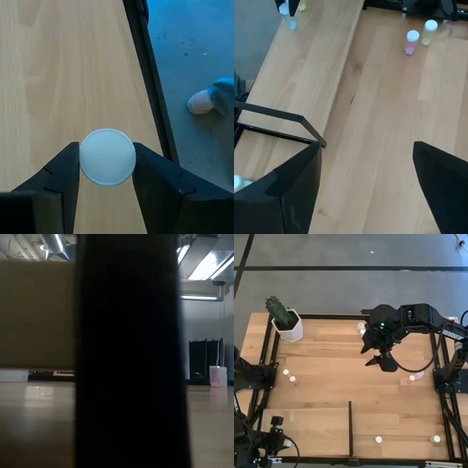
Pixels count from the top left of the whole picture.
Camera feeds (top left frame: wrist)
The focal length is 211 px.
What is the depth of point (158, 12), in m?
1.289
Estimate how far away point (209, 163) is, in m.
0.992
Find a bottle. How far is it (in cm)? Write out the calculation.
Pixel: (108, 156)
Endpoints: (107, 128), (107, 186)
Size in the image = 186 − 128 = 58 px
Real size ≈ 2.6 cm
Distance from the camera = focal length × real size / size in the image = 211 × 2.6 / 58 = 9.5 cm
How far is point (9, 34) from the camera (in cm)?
20.4
